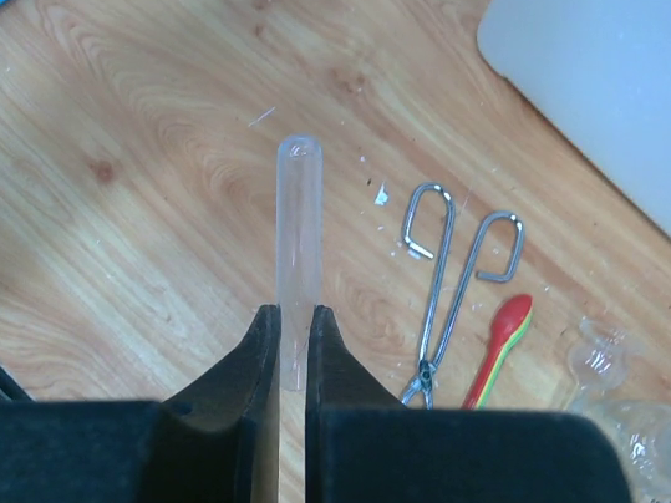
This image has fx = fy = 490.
point (512, 244) depth estimate (meters): 0.315
distance from camera to point (579, 357) (meters): 0.301
direct distance point (255, 61)–point (512, 244) (meters): 0.208
point (656, 295) distance to camera (meters): 0.320
